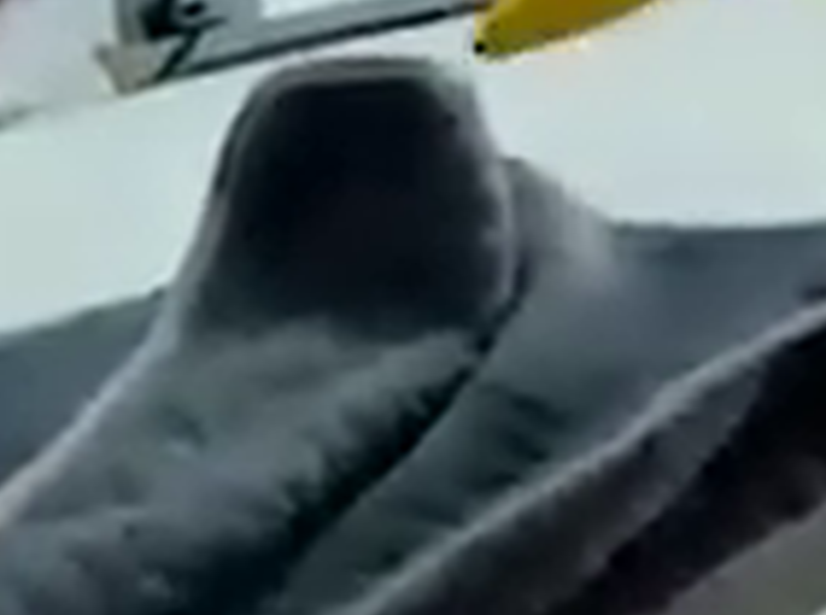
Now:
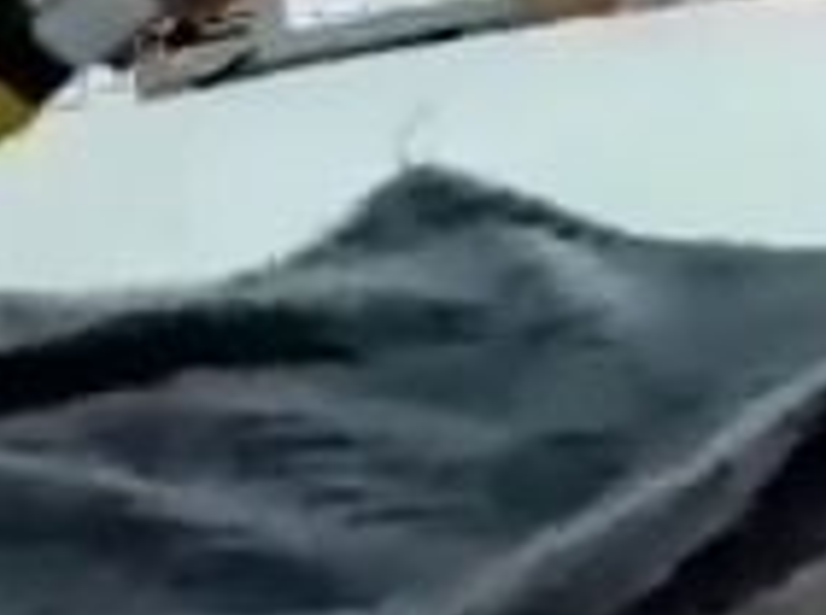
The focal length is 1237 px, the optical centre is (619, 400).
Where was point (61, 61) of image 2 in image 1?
moved
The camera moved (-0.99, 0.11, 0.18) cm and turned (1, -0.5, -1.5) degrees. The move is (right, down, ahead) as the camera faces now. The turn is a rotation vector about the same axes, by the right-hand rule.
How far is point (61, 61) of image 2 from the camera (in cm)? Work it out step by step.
In image 1: it moved, so can't triangulate
Estimated depth ≈ 33.3 cm
